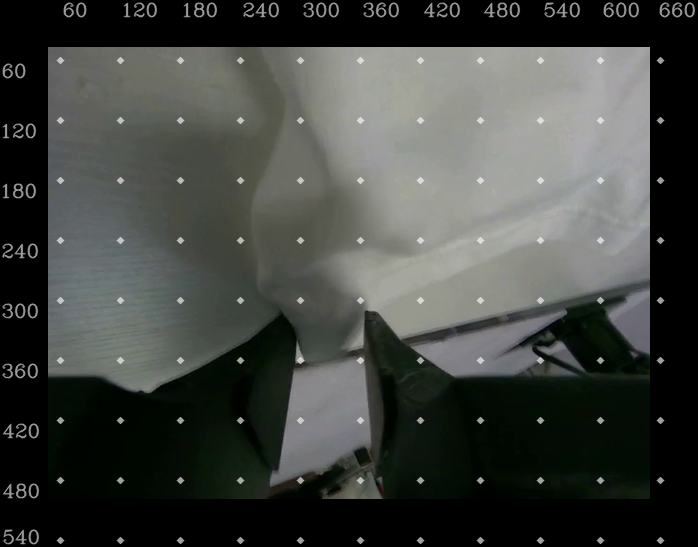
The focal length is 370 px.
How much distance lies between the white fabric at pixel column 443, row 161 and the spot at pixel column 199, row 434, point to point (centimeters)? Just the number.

11.1

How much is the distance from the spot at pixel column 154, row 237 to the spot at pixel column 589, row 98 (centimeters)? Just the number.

15.7

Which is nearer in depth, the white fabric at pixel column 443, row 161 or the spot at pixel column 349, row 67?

spot at pixel column 349, row 67

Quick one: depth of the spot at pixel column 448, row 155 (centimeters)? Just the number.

12.8

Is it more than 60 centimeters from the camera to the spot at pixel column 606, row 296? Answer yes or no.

No

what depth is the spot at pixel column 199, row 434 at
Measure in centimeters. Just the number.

7.0

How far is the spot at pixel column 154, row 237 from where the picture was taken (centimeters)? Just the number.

8.7

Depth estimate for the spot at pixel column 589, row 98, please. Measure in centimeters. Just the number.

13.7

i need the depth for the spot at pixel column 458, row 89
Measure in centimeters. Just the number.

10.5

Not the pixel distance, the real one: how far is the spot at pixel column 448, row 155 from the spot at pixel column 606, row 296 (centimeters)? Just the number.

45.6

